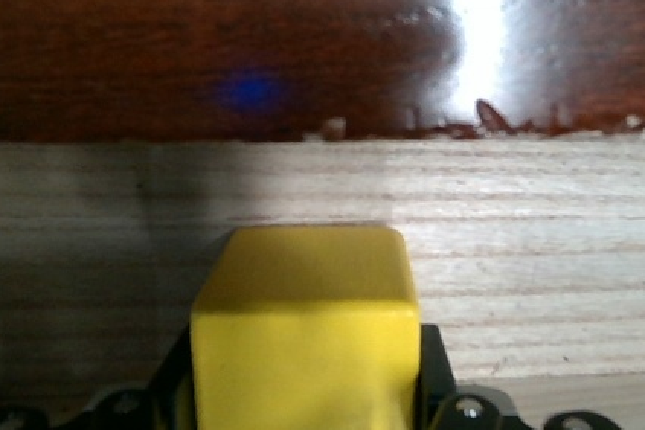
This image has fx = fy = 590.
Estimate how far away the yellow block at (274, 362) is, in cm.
12.9
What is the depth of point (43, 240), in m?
0.164
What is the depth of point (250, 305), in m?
0.127
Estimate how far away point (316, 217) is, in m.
0.171
